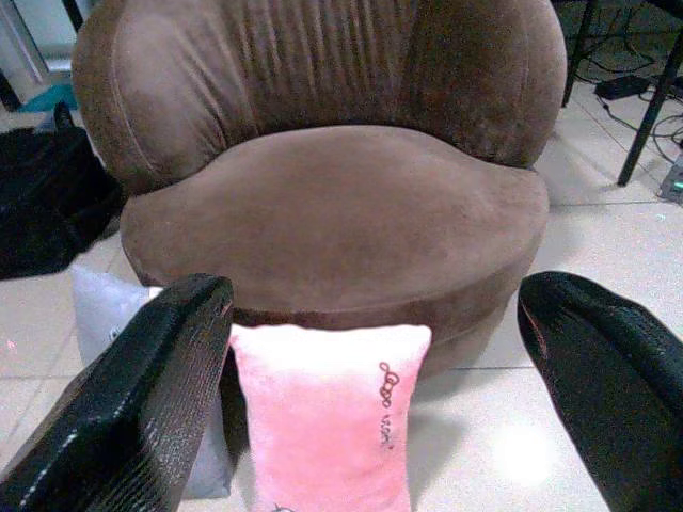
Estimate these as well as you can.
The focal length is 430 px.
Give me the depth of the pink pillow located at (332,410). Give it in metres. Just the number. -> 0.579
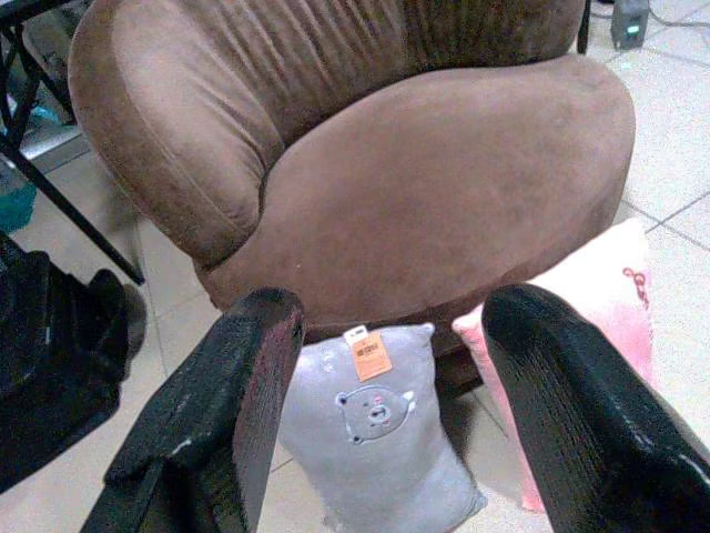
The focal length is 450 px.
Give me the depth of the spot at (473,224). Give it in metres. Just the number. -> 0.616
